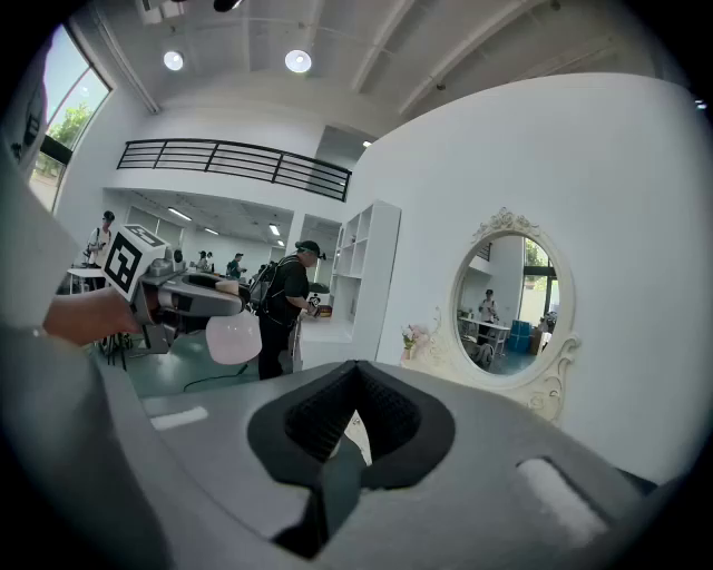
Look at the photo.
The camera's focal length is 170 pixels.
closer to camera (the surface at (316, 294) vs the surface at (439, 284)) ... the surface at (439, 284)
farther one between the surface at (231, 153) and the surface at (504, 215) ... the surface at (231, 153)
the surface at (334, 158) vs the surface at (455, 196) closest ... the surface at (455, 196)
depth of the surface at (393, 234) ... 1.4 metres
